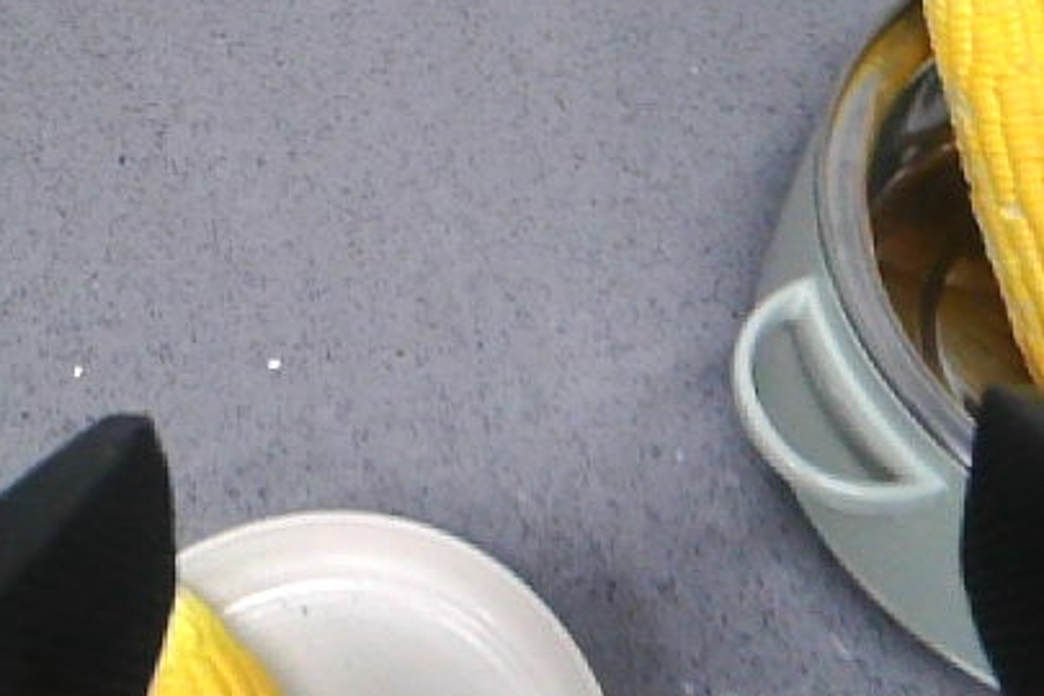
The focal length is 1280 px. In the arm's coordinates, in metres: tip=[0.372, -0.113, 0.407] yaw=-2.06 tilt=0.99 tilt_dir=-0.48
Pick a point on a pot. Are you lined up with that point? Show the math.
Pot: at (872, 336)
Where the gripper would land if lowered straight down: below the picture
Gap right in the picture ≈ 0.091 m
Gap up in the picture ≈ 0.122 m
Picture right, in the arm's axes = (cos(yaw), sin(yaw)) = (cos(-2.06), sin(-2.06)) = (-0.470, -0.883)
Picture up, in the arm's axes = (-sin(yaw), cos(yaw)) = (0.883, -0.470)
Move = gap right × picture right + gap up × picture up = 0.091 × (-0.470, -0.883) + 0.122 × (0.883, -0.470) = (0.065, -0.138) m
New position = tip + move = (0.372, -0.113) + (0.065, -0.138) = (0.437, -0.251) m
Length of the move = √(0.065² + (-0.138)²) = 0.153 m
Lined up (within 0.02 m)? 0.153 ≥ 0.02, so no
